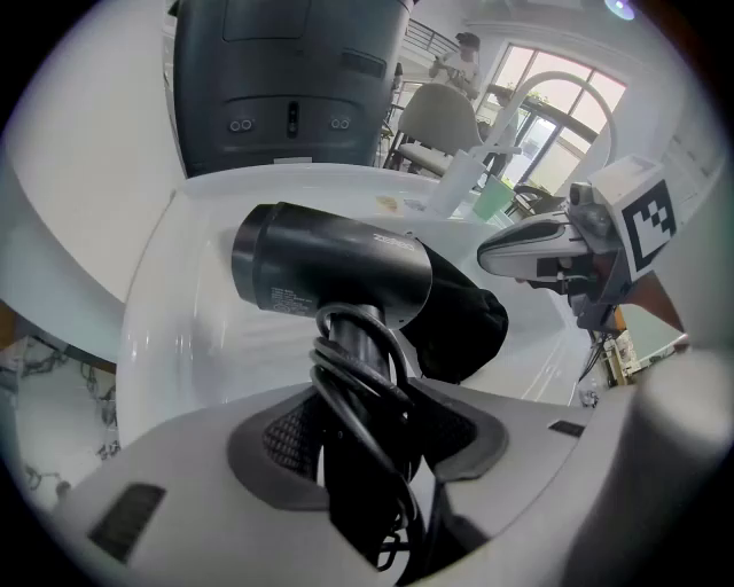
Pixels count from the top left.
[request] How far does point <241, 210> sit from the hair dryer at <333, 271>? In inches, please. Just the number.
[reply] 6.8
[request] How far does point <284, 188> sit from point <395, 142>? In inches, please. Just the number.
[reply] 38.1
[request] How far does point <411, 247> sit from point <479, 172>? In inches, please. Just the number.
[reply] 10.0
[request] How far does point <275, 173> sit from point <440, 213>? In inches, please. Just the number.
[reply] 11.0
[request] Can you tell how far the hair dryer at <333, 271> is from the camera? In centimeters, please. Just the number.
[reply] 10.0
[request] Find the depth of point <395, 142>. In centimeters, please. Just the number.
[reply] 78.5
